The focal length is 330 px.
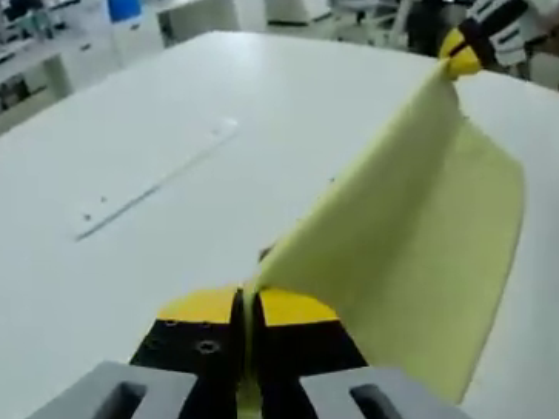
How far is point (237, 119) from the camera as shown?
0.506 metres

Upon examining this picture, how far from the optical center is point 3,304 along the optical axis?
0.872ft

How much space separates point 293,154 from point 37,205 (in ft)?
1.264

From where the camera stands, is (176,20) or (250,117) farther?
(176,20)

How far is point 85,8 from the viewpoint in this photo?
163.9 centimetres

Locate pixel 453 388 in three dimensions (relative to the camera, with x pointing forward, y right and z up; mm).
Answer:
(183, 124, -133)

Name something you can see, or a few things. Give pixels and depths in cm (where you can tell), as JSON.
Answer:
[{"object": "pale yellow garment", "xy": [416, 234]}, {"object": "thin pale strip", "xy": [154, 181], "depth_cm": 40.9}, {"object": "white table", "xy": [16, 281], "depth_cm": 29.1}]

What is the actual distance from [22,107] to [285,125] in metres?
4.411

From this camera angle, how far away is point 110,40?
70.38 inches

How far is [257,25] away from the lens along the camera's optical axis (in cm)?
280.8

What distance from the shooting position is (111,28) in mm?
1776

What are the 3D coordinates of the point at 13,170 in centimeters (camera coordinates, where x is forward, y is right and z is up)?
(47.6, -51.1, 5.1)

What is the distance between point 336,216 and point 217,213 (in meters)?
0.224

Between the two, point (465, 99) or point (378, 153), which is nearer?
point (378, 153)

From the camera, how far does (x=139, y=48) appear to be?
1.972m

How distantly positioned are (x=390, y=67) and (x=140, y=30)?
203.7 cm

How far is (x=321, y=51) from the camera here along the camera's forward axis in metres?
0.708

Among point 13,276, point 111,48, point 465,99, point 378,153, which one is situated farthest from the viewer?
point 111,48
